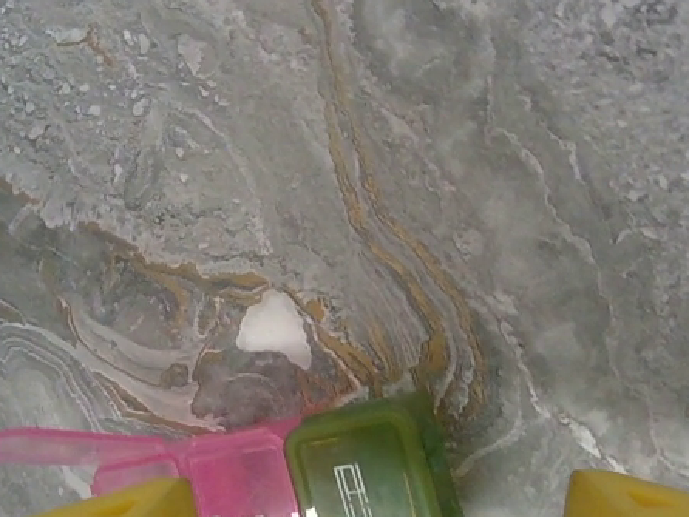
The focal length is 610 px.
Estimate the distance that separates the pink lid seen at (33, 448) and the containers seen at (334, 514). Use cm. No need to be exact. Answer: 11 cm
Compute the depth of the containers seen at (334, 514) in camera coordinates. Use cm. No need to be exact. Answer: 12 cm
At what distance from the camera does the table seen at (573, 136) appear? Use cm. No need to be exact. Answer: 13 cm
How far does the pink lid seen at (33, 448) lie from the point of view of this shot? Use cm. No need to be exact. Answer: 19 cm
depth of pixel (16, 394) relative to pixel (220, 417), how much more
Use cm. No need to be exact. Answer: 3 cm
